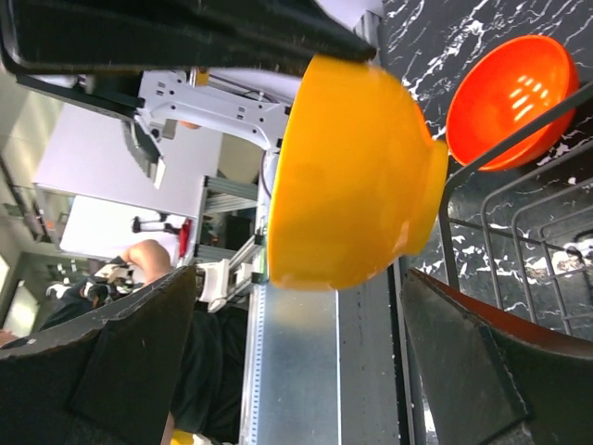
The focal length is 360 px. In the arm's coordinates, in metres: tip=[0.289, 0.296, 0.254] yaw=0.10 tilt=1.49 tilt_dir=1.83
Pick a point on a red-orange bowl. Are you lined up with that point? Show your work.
Red-orange bowl: pixel (528, 74)
Spot straight below the gripper: (295, 273)
Gap right in the picture ≈ 0.035 m
Gap up in the picture ≈ 0.209 m
Picture right, in the arm's axes = (cos(yaw), sin(yaw)) = (cos(0.10), sin(0.10)) = (0.995, 0.100)
Picture up, in the arm's axes = (-sin(yaw), cos(yaw)) = (-0.100, 0.995)
Move = gap right × picture right + gap up × picture up = 0.035 × (0.995, 0.100) + 0.209 × (-0.100, 0.995) = (0.014, 0.211) m
Target = tip + move = (0.289, 0.296) + (0.014, 0.211) = (0.303, 0.507) m
Distance to move = √(0.014² + 0.211²) = 0.211 m
Lined up (within 0.02 m)? 0.211 ≥ 0.02, so no
